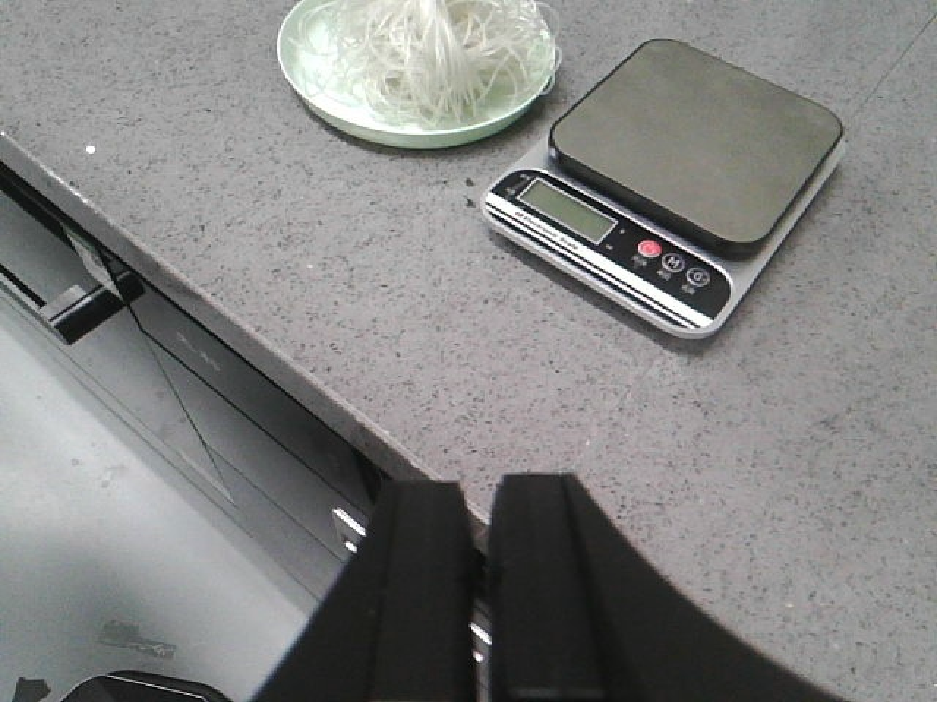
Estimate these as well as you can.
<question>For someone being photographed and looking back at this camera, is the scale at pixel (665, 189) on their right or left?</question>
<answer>left</answer>
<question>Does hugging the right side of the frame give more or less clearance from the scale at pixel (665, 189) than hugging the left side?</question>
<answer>less</answer>
